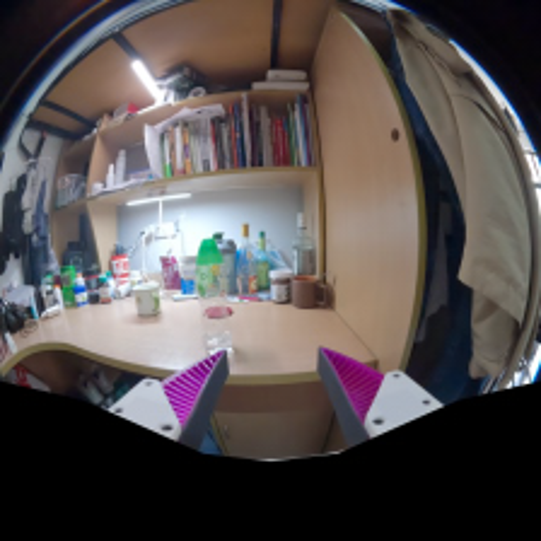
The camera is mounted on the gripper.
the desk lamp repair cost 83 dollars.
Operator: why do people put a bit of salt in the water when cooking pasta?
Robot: it seasons the pasta as it cooks so it tastes less bland.
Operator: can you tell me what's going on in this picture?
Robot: a gripper is facing a lit wooden desk with bottles, cups and jars on it, a shelf of books above, and clothes hanging on both sides.
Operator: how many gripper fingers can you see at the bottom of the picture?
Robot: two fingers
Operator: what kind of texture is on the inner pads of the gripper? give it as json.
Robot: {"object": "gripper pads", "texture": "ridged"}
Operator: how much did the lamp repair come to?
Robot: 83 dollars
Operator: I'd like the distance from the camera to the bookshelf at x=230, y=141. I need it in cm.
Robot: 66.4 centimetres.
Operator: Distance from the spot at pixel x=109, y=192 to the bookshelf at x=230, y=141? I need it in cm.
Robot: 48.8 centimetres.
